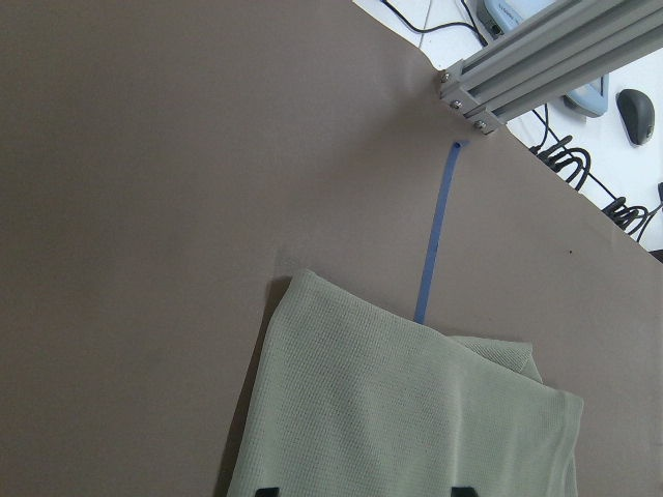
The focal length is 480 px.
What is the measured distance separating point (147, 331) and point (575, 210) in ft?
1.52

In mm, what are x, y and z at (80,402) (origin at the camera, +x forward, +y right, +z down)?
(229, -120, 72)

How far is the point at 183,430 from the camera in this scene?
25.4cm

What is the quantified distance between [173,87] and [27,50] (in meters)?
0.07

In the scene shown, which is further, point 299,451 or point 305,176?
point 305,176

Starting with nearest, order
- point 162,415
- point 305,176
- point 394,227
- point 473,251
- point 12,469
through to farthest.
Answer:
point 12,469 → point 162,415 → point 305,176 → point 394,227 → point 473,251

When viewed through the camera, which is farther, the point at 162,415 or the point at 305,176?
the point at 305,176

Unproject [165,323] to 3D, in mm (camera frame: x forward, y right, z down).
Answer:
(260, -90, 39)

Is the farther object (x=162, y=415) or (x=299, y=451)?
(x=299, y=451)

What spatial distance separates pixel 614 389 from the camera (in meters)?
0.50

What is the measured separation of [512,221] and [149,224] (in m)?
0.33

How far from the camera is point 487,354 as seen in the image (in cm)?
39.8

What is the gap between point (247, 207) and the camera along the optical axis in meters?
0.30

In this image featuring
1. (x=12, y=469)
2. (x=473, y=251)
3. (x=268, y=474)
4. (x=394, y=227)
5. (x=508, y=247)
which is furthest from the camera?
(x=508, y=247)

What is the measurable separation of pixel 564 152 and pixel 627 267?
15.9 centimetres

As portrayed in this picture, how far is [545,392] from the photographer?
0.43 meters

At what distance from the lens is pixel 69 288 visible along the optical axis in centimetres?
23.7

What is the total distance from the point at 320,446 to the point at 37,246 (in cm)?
19.2

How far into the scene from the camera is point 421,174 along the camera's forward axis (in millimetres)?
397

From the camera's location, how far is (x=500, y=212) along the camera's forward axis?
17.72 inches

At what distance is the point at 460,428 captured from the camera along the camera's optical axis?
1.193ft

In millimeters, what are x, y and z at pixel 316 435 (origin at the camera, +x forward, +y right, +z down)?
(294, -9, 112)
